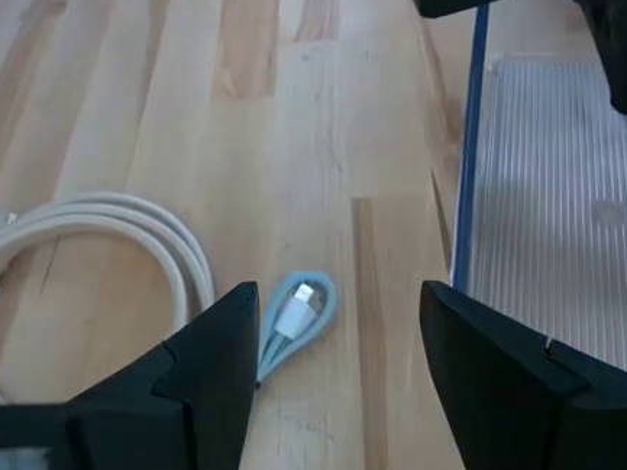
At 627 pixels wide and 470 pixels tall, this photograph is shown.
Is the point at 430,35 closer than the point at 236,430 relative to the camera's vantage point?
No

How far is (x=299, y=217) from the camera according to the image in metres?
0.244

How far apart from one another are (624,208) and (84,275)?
0.268 metres

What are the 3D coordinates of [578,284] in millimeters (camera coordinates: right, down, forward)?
(117, 22, 209)

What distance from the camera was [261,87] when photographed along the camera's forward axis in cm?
29.3

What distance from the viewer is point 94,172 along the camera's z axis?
10.87 inches

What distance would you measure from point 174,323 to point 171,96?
0.156 metres

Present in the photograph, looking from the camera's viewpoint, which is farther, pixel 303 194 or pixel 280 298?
pixel 303 194

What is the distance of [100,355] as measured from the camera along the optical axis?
220 mm

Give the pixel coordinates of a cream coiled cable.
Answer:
(49, 279)

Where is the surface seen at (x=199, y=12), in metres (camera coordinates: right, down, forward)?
(-0.083, -0.162, 0.338)

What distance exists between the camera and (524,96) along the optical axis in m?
0.263

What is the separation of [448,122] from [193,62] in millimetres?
171

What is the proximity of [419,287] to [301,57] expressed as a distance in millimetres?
172

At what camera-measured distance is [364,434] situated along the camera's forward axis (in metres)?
0.190

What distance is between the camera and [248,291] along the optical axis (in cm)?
10.3

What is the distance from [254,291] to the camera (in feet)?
0.339

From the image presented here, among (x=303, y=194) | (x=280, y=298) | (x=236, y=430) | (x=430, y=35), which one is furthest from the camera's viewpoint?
(x=430, y=35)
